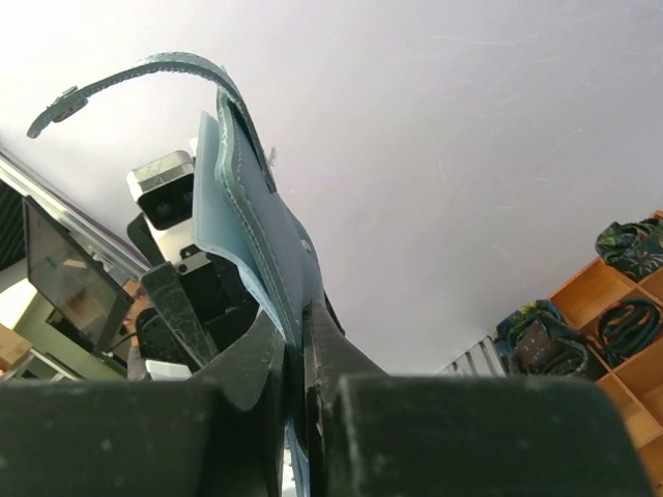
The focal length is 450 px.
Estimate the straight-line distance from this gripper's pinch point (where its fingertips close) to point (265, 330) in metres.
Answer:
0.04

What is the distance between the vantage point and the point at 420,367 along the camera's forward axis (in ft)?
2.63

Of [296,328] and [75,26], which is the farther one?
[75,26]

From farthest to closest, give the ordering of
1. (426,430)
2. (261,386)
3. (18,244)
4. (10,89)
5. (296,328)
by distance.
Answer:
(18,244)
(10,89)
(296,328)
(261,386)
(426,430)

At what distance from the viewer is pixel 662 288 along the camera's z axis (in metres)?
0.53

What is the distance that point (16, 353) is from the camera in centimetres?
358.2

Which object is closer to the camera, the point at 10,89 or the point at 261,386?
the point at 261,386

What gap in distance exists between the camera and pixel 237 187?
0.354ft

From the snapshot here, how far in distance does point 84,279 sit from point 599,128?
75.1 cm

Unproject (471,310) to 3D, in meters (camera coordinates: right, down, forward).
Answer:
(0.230, 0.102, 0.751)

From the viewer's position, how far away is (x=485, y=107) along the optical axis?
625 millimetres

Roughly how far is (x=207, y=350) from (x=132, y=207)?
0.53m

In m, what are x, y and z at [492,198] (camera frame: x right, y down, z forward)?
(0.236, -0.074, 0.675)

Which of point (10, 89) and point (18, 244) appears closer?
point (10, 89)

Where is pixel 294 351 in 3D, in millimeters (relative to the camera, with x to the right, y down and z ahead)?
(-8, 23, 101)

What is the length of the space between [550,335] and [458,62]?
1.213 ft

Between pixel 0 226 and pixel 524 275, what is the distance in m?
4.38

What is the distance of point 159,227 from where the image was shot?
0.30m

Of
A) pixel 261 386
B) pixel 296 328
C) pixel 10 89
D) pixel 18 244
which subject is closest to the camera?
pixel 261 386

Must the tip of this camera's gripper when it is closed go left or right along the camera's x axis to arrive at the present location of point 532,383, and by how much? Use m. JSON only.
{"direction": "right", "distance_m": 0.028}

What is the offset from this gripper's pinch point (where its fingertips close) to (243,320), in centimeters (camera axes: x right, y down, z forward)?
(-4.4, 2.7, 13.9)

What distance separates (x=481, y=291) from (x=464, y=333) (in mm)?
84

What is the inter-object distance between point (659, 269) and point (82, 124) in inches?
31.07

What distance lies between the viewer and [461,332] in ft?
2.52

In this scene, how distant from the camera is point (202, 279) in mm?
286

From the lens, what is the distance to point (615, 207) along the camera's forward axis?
67.1cm

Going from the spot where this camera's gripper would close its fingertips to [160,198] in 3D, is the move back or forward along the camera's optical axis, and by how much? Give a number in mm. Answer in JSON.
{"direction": "forward", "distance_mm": 130}
